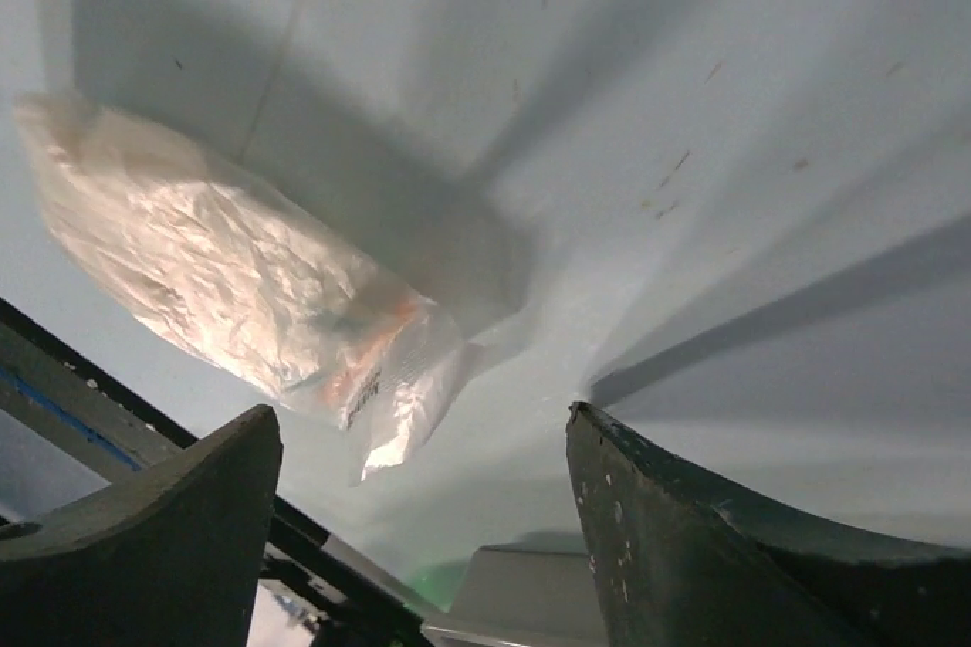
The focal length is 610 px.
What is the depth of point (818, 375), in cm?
11.5
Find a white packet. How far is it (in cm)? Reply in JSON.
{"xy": [233, 275], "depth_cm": 14.3}
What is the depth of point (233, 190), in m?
0.123
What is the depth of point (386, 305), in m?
0.130
